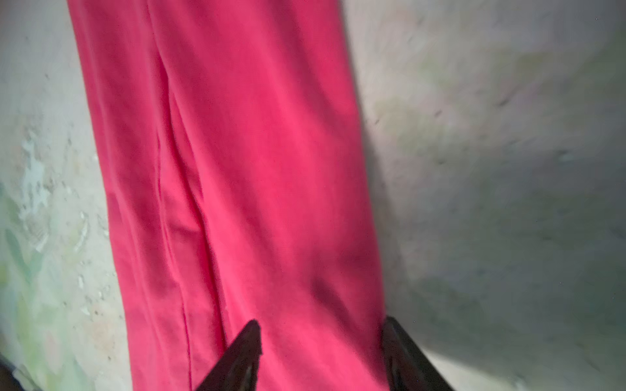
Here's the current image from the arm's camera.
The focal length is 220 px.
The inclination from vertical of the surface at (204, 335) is 83 degrees.
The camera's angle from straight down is 21 degrees.
